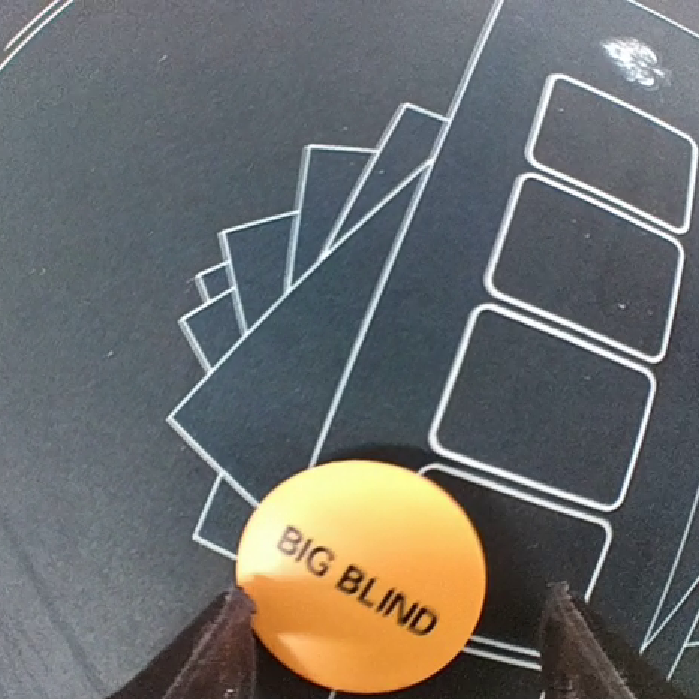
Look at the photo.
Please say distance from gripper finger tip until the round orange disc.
0.016 m

